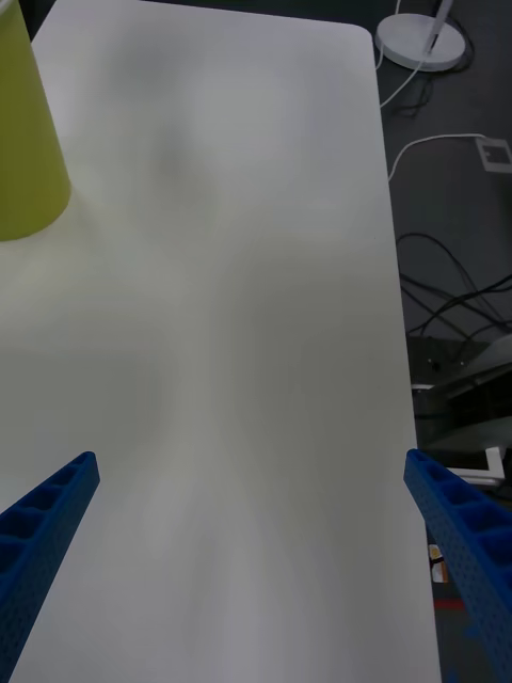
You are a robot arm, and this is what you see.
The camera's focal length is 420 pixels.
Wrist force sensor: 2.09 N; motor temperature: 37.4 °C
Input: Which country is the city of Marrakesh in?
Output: Marrakesh is in Morocco.
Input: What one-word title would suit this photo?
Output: Tabletop
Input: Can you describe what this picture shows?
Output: Two blue gripper fingers reach over a mostly empty white table with a yellow-green cylindrical object at the upper left, and cables lie on the dark floor to the right.
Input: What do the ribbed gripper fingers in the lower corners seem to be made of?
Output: Molded or printed plastic
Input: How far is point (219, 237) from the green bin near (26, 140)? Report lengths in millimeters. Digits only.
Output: 227
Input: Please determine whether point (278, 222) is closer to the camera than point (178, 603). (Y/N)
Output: N
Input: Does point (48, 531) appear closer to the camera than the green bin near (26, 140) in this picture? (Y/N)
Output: Y
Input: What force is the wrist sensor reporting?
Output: The wrist sensor is reporting a force of 2.09 N.
